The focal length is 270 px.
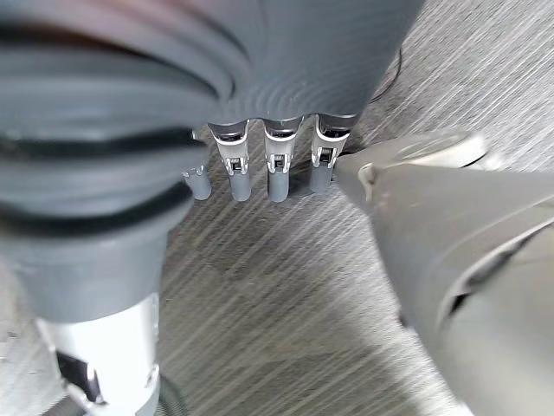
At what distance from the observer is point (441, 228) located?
0.458 feet

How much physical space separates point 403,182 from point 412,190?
0.021 metres

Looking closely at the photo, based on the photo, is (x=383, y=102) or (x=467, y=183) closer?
(x=467, y=183)

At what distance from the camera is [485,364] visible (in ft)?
0.325

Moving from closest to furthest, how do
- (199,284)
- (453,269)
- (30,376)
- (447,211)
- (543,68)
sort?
(453,269) → (447,211) → (543,68) → (199,284) → (30,376)

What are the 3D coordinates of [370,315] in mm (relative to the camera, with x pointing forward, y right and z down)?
(602, 234, 205)

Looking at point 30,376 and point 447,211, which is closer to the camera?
point 447,211

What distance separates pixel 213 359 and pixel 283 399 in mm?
206

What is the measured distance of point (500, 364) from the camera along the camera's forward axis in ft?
0.308

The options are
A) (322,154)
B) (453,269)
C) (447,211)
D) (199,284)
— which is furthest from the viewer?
(199,284)

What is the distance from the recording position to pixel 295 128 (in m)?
0.159

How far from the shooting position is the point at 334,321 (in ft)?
2.039

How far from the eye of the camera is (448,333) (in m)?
0.115

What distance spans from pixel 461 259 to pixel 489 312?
0.023 metres

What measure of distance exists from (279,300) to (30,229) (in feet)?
2.026

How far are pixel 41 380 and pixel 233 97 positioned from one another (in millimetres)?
1107

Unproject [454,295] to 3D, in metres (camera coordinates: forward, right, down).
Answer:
(0.116, 0.080, 0.031)

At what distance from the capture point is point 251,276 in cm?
62.6

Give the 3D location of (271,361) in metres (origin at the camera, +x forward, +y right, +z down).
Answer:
(0.679, 0.017, 0.346)

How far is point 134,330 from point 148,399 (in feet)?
0.074

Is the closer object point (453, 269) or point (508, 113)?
point (453, 269)

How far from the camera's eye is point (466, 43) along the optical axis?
447 mm

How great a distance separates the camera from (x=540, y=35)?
0.424 meters
